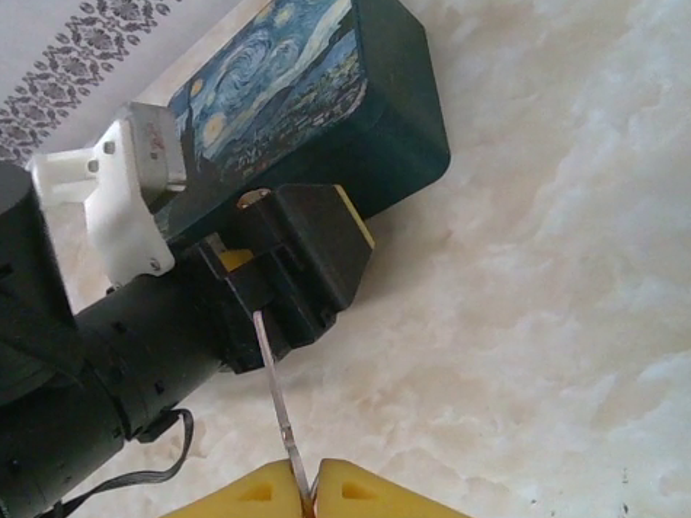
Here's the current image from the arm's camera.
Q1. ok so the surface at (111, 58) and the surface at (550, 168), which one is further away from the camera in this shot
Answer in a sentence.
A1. The surface at (111, 58) is more distant.

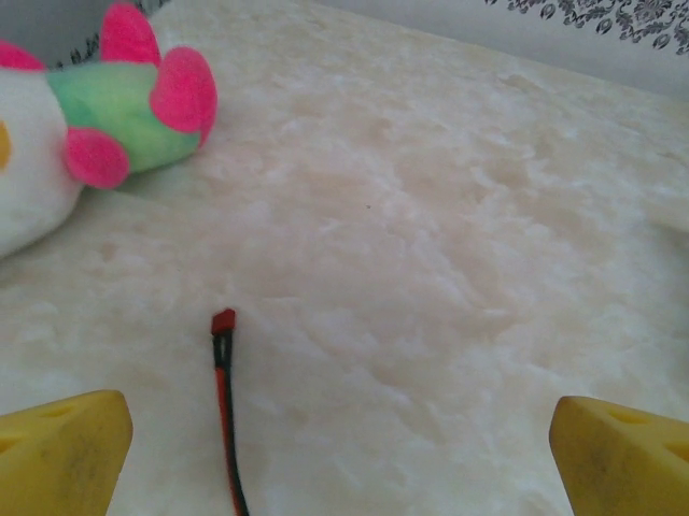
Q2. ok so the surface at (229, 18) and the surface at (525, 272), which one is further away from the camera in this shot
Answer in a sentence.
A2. The surface at (229, 18) is more distant.

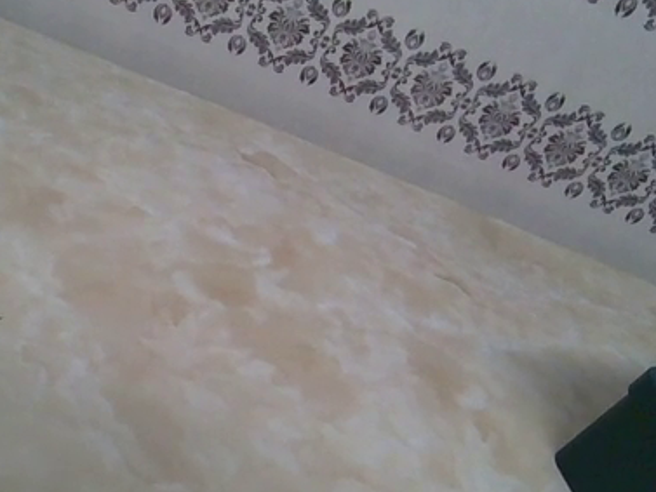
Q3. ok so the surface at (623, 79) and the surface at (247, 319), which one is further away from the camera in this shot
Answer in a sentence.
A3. The surface at (623, 79) is more distant.

